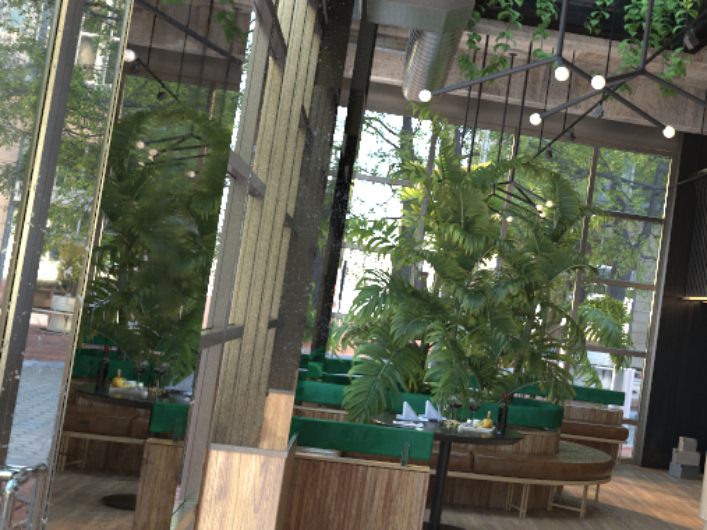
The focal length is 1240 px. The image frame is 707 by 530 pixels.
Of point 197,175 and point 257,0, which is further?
point 257,0

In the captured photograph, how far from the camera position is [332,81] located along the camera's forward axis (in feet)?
21.1

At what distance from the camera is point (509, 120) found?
574 inches

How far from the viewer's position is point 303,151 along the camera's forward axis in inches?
253

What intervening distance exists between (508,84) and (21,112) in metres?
12.4

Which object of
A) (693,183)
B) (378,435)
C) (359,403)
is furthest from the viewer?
(693,183)

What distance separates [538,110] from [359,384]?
18.5 ft

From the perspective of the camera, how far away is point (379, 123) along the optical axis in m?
14.7

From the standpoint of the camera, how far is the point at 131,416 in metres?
1.86

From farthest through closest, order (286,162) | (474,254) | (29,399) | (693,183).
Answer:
(693,183) > (474,254) > (286,162) > (29,399)

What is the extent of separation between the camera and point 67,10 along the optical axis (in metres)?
1.46

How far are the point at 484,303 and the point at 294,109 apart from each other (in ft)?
13.8

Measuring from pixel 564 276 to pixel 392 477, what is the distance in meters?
7.66

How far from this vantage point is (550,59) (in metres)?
5.94

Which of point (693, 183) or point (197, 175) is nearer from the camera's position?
point (197, 175)

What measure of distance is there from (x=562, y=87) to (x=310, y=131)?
7899 millimetres

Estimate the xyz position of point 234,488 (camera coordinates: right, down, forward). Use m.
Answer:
(-0.56, 1.10, 6.39)

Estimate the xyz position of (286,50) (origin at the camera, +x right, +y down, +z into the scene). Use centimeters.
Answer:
(-33, -109, 644)

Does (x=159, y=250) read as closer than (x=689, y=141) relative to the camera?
Yes

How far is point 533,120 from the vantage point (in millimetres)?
6486

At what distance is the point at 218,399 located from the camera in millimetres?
6407

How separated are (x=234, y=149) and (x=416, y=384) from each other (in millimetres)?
4703

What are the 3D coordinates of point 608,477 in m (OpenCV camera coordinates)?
(2.16, 1.82, 10.43)
